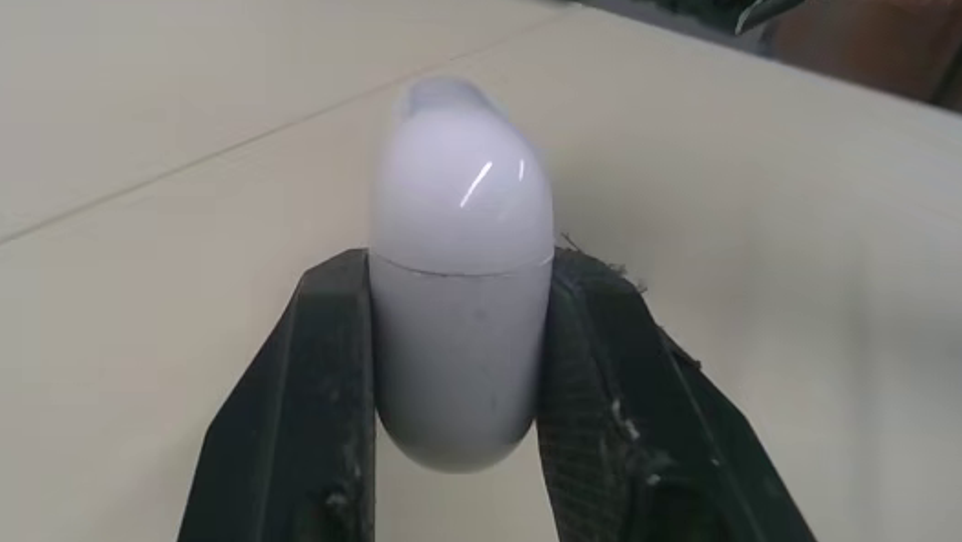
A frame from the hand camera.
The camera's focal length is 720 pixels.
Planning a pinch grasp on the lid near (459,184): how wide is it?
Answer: 1.8 centimeters.
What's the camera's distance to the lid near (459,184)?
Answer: 7.4 centimeters.
